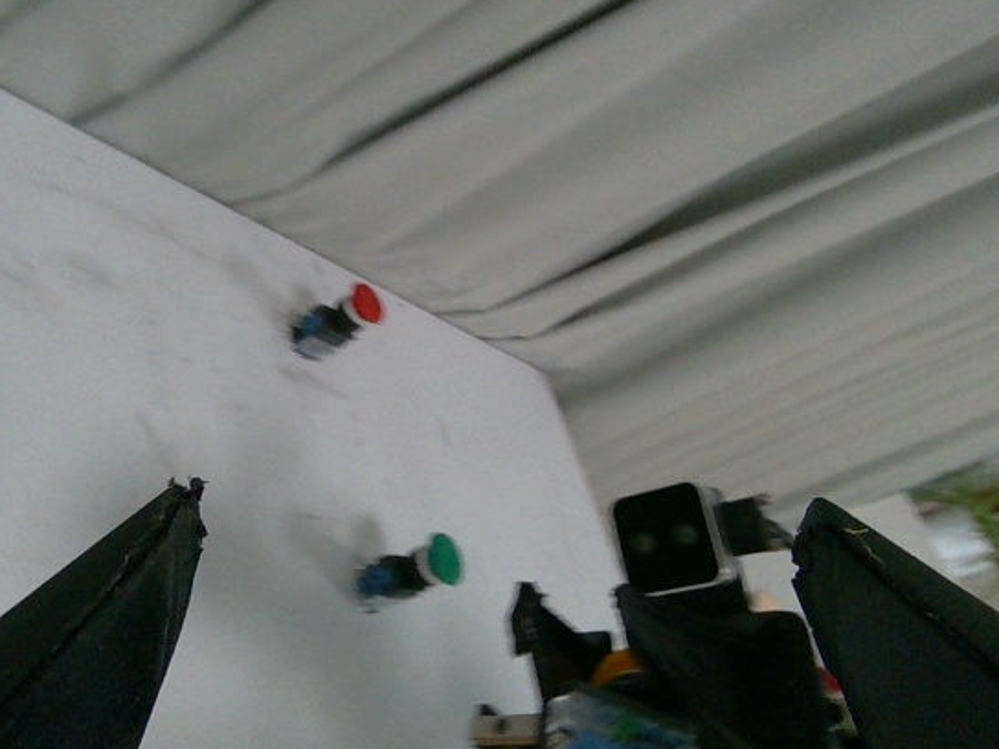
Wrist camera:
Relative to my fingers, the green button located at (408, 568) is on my left.
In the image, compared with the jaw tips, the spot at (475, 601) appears lower.
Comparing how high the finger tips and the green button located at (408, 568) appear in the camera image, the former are higher.
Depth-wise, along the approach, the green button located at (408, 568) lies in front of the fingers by 289mm.
